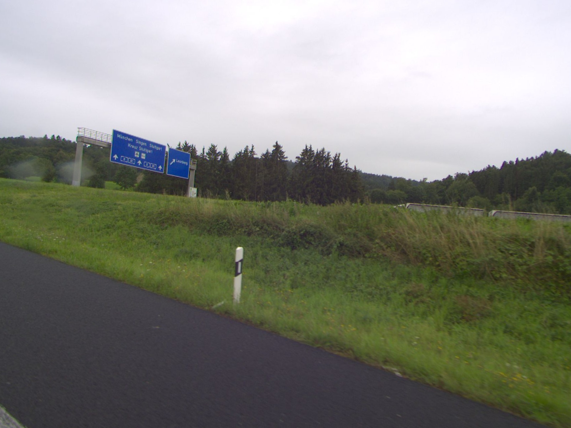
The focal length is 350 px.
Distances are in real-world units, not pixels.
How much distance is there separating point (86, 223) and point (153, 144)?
39.2m

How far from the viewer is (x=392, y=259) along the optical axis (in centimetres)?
891

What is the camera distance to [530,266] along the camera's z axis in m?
7.50

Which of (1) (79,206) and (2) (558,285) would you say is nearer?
(2) (558,285)

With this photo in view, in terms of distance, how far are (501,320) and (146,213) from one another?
12844mm

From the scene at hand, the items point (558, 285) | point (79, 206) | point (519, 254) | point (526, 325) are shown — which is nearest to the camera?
point (526, 325)

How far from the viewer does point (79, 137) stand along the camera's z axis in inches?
1659

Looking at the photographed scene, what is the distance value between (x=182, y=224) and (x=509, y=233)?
1013 cm

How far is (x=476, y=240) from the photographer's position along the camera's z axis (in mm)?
8394

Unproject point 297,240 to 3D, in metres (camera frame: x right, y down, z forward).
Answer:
(0.34, 0.76, 10.26)

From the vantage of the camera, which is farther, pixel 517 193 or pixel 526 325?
pixel 517 193

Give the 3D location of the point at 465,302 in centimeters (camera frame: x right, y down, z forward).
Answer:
(341, 161, 659)

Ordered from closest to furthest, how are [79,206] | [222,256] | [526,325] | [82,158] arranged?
[526,325] < [222,256] < [79,206] < [82,158]

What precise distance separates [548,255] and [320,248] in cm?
527

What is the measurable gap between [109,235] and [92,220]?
2803mm

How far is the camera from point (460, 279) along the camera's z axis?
25.0 ft

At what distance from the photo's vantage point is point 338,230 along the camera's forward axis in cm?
1027

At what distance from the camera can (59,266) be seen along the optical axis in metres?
7.29

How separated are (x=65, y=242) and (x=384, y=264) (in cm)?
927

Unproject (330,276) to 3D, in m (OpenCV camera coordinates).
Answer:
(1.12, 1.51, 8.77)

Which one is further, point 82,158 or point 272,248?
point 82,158

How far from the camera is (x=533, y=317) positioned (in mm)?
6389

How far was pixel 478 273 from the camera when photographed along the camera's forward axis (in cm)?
786
